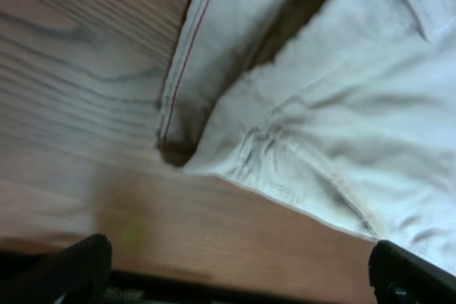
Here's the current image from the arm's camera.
With respect to the fingers, the cloth at (x=358, y=129) is located on the right.
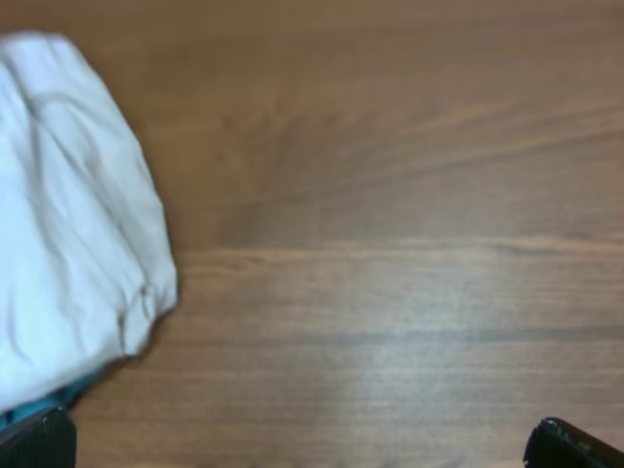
With respect to the fingers, the cloth at (x=3, y=271) is located on the left.
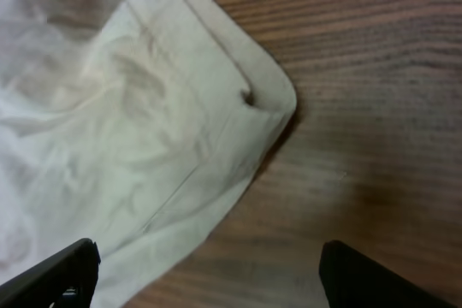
With respect to the fingers, the cloth at (x=105, y=138) is located on the left.
